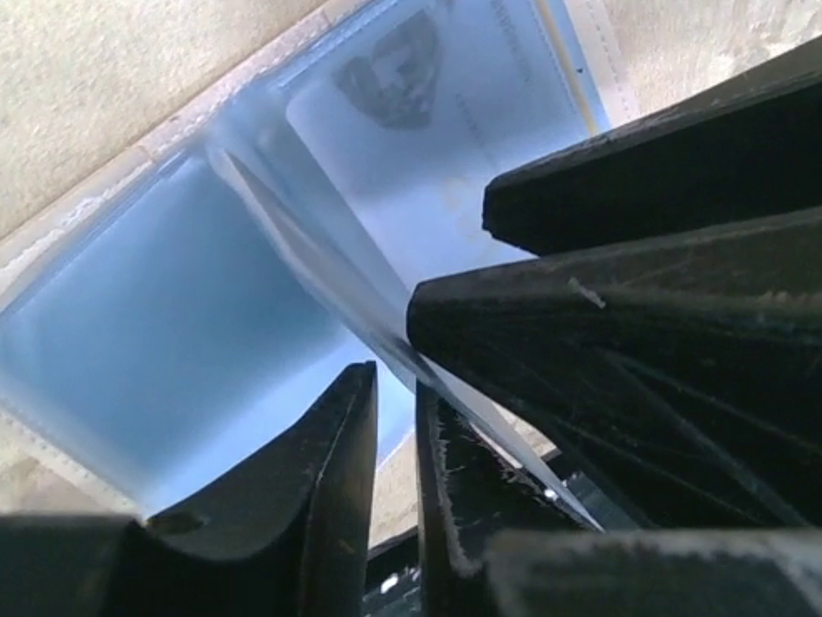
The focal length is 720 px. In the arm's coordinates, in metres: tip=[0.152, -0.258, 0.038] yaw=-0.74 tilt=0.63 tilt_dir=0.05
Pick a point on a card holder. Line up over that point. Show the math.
Card holder: pixel (144, 333)
Going straight down, the gripper lands at: (351, 331)
Gap right in the picture ≈ -0.044 m
Gap up in the picture ≈ 0.010 m
Picture right, in the arm's axes = (cos(yaw), sin(yaw)) = (cos(-0.74), sin(-0.74)) = (0.738, -0.674)
Picture up, in the arm's axes = (-sin(yaw), cos(yaw)) = (0.674, 0.738)
Move = gap right × picture right + gap up × picture up = -0.044 × (0.738, -0.674) + 0.010 × (0.674, 0.738) = (-0.026, 0.037) m
Goal = tip + move = (0.152, -0.258) + (-0.026, 0.037) = (0.126, -0.221) m
Length of the move = √((-0.026)² + 0.037²) = 0.045 m
Lined up to begin with (within 0.02 m)? 0.045 ≥ 0.02, so no
